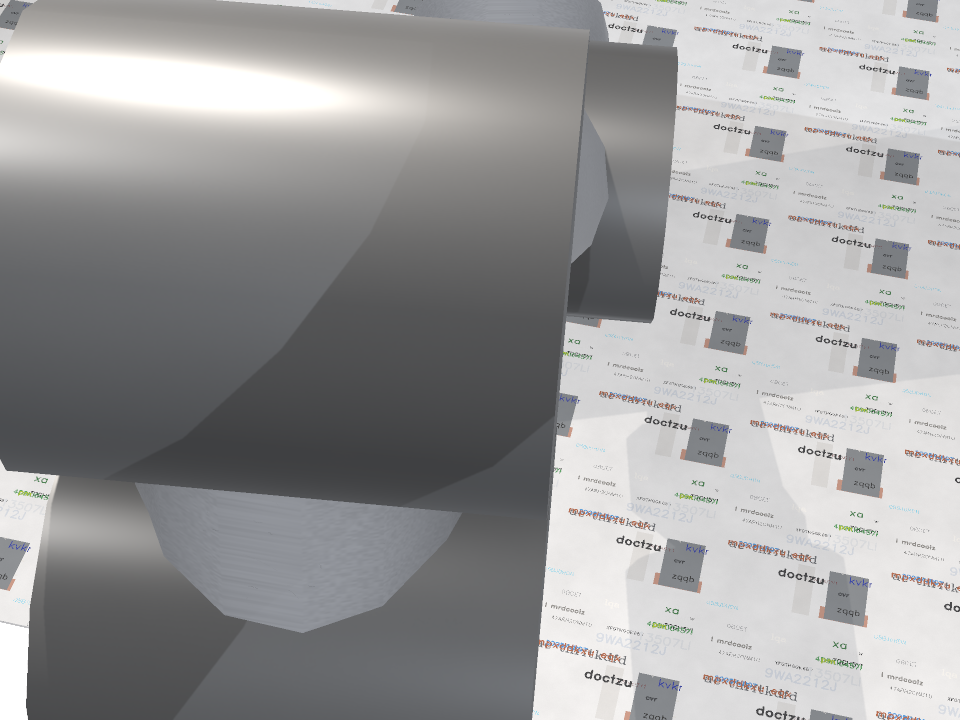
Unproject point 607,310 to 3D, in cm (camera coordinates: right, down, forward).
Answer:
(4.6, -1.8, 67.9)

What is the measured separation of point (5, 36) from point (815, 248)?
97.6 centimetres

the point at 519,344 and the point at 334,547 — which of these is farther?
the point at 334,547

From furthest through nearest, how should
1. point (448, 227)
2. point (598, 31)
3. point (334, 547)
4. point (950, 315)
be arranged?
point (950, 315)
point (598, 31)
point (334, 547)
point (448, 227)

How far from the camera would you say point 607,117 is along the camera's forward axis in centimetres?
64.9

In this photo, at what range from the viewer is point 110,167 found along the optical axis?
0.34 meters

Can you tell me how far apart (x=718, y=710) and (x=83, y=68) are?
1333 mm

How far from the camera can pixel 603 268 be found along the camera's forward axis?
658mm

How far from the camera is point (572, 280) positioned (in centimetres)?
66.3

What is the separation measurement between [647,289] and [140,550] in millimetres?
294

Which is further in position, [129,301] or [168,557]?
[168,557]

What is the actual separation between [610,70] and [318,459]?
0.33 m

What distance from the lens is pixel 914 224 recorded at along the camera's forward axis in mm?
2023

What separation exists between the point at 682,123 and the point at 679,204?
0.444ft

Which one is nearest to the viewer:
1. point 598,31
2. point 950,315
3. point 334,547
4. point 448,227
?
point 448,227

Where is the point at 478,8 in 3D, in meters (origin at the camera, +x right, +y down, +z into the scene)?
(-0.001, -0.130, 0.693)

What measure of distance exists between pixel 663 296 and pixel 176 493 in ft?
5.15

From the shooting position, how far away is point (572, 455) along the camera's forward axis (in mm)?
1795

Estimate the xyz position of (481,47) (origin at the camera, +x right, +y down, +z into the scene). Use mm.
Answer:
(0, -60, 361)

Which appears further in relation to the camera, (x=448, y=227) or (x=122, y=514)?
(x=122, y=514)

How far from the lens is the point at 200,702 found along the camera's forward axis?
16.09 inches

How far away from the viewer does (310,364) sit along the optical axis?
0.35 m

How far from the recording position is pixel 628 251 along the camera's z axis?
0.65 m
